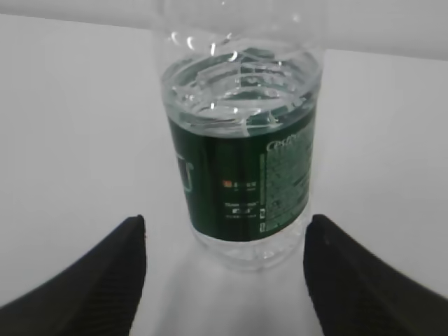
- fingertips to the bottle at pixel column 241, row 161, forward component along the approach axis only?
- The approach-axis offset between the TCP and the bottle at pixel column 241, row 161 is 9 millimeters.
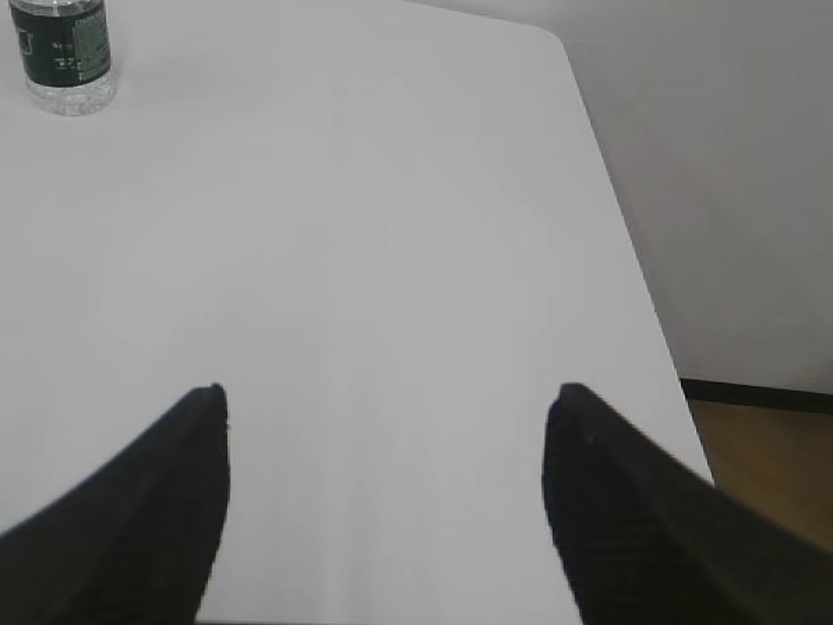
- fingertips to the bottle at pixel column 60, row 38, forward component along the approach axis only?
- The approach-axis offset between the TCP and the bottle at pixel column 60, row 38 is 384 millimeters.
